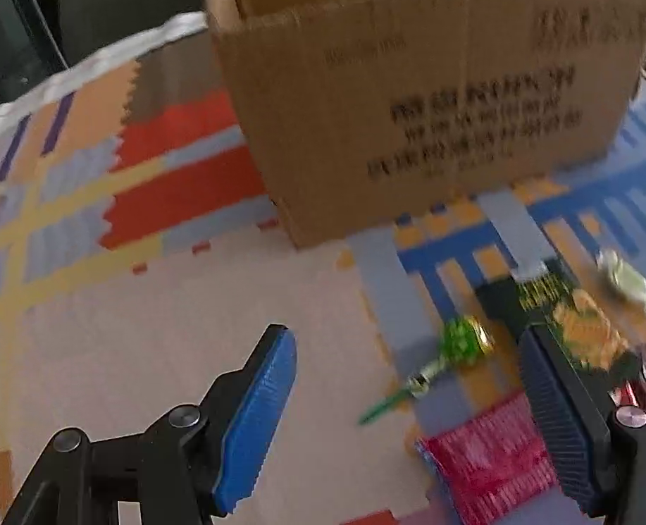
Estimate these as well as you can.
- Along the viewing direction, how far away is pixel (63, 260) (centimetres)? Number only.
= 31.3
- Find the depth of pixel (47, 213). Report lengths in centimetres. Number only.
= 35.3
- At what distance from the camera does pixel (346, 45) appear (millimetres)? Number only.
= 154
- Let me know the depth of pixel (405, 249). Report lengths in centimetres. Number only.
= 25.3
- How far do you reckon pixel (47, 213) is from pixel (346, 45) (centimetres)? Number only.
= 34.2
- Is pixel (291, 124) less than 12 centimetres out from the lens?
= nope
